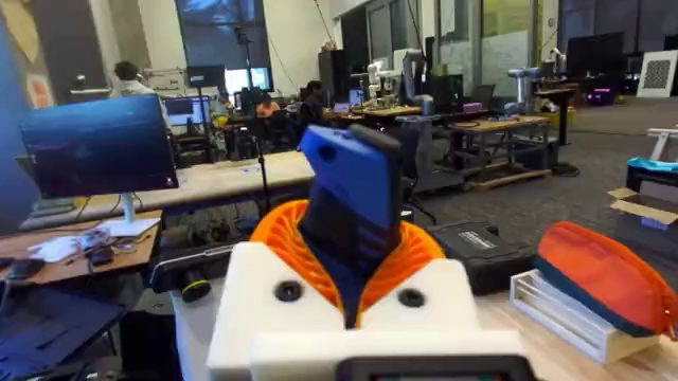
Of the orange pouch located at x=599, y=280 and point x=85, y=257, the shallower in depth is the orange pouch located at x=599, y=280.
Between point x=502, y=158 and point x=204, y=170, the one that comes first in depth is point x=204, y=170.
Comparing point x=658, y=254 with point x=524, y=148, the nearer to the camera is point x=658, y=254.
